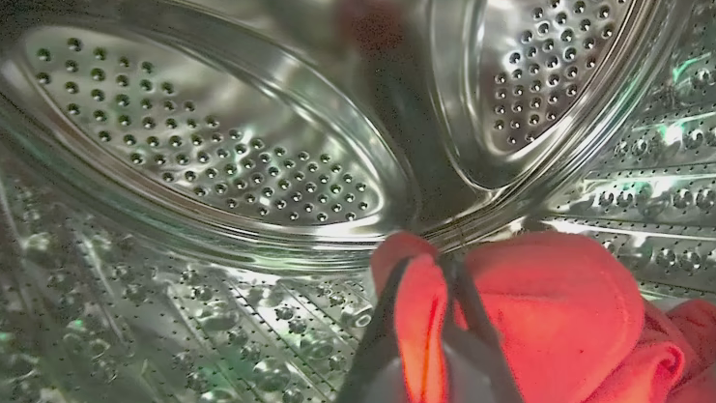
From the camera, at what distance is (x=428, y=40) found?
38.6 centimetres

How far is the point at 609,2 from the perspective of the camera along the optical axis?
0.36m

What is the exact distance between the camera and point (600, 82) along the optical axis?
0.38 meters

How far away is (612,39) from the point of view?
1.211 feet
